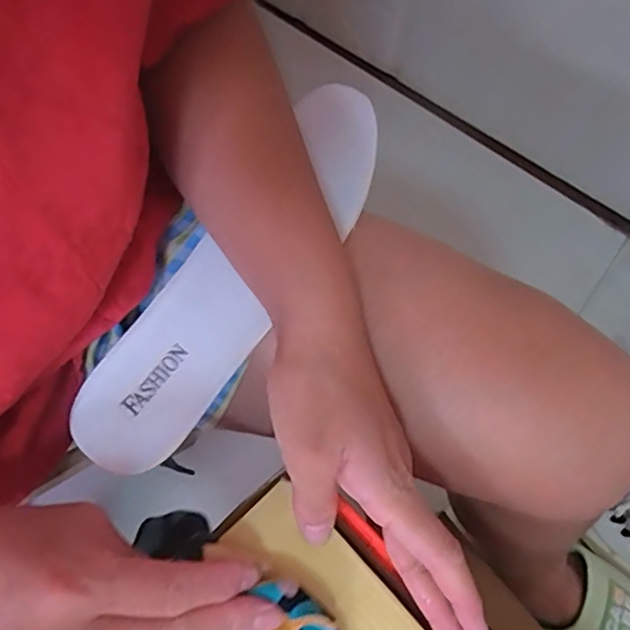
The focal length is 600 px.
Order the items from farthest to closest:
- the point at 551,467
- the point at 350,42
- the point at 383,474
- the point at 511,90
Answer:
the point at 350,42
the point at 511,90
the point at 551,467
the point at 383,474

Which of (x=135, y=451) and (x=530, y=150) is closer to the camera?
(x=135, y=451)

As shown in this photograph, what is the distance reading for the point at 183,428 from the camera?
295 millimetres

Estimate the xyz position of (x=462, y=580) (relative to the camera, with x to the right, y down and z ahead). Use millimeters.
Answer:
(63, 114, 256)

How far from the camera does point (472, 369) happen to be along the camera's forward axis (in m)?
0.28

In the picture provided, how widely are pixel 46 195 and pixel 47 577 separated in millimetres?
141

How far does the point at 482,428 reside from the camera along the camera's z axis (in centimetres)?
28.8

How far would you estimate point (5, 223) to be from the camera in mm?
230

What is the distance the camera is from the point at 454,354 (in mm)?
287

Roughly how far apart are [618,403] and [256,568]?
18.8 centimetres

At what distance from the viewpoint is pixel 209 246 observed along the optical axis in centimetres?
33.6

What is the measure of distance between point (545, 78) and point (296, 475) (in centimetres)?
76.0

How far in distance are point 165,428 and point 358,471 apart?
10.4cm

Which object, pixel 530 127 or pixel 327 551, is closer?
pixel 327 551

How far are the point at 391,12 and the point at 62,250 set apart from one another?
83.3 centimetres

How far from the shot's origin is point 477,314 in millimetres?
295

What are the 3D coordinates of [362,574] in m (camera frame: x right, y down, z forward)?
(0.023, 0.123, 0.284)

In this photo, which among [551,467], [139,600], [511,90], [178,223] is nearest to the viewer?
[139,600]

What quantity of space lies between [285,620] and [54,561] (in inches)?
4.10

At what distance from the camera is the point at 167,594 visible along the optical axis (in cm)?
23.3

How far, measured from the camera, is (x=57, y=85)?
210 millimetres

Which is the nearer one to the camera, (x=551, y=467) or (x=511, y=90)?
(x=551, y=467)

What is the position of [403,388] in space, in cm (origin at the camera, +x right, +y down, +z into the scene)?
(4.4, 3.7, 29.9)
